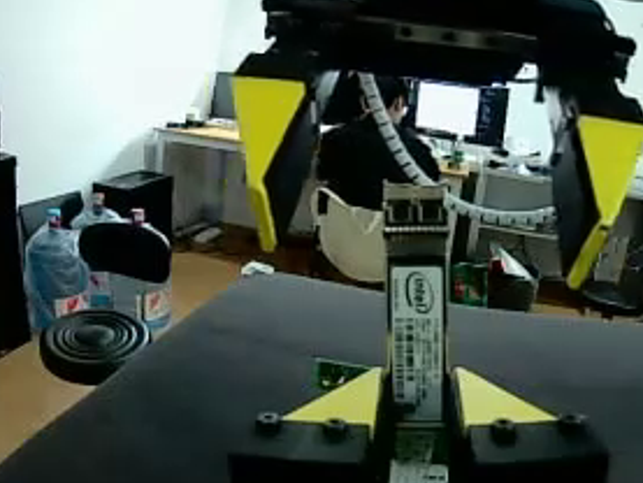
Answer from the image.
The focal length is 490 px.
Depth to the surface at (x=207, y=375), please. I need it in m. Roughly is fine. Digits only.
0.4
In terms of depth, which comes first from the camera: the surface at (x=147, y=298) or the surface at (x=265, y=337)?
surface at (x=265, y=337)
Say the depth of the surface at (x=40, y=8). I need it in m. Roughly is fine. Digits only.
1.7
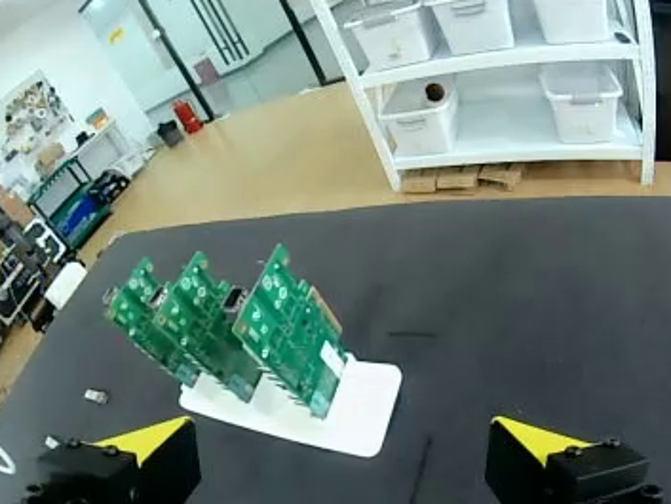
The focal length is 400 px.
Depth to the surface at (x=460, y=406), please. I need it in m. Roughly is fine. Digits only.
0.3
In terms of depth, which comes first from the camera: the surface at (x=120, y=6) or the surface at (x=189, y=447)?
surface at (x=189, y=447)
Say the depth of the surface at (x=21, y=345). I need it in m. Roughly is fine. Digits only.
2.4
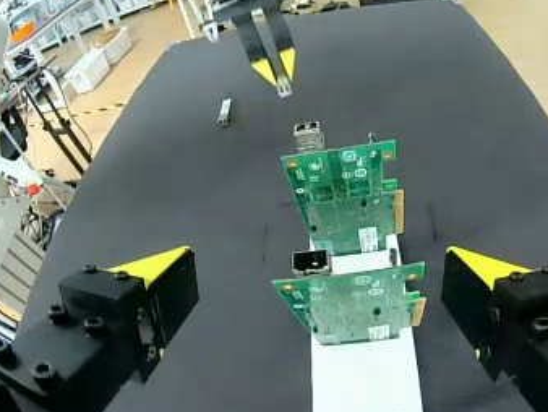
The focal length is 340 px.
Depth to the surface at (x=344, y=98), please. I need it in m. Roughly is fine. Digits only.
0.4
In terms of depth, which comes first from the camera: the surface at (x=404, y=276) or the surface at (x=417, y=185)?
surface at (x=404, y=276)
Say the depth of the surface at (x=60, y=47). I need it in m. Roughly is fine. Digits only.
4.0
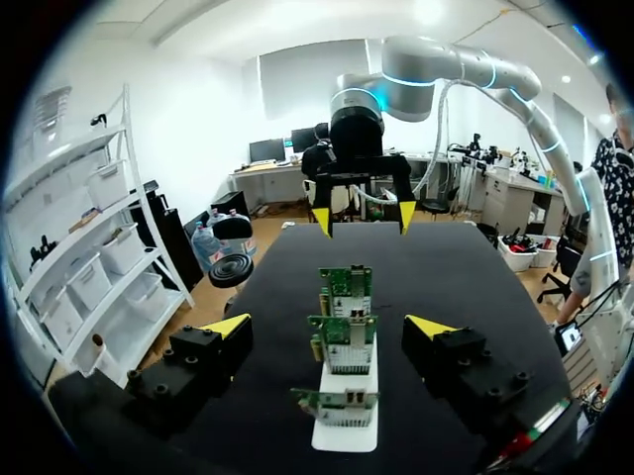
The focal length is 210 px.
Depth to the surface at (x=330, y=343), please. I need it in m. Roughly is fine. Digits only.
0.2
In terms of depth, which comes first from the camera: the surface at (x=192, y=156) or the surface at (x=442, y=183)?
surface at (x=192, y=156)
Say the depth of the surface at (x=468, y=199). I need it in m. Roughly is fine. Digits only.
2.3
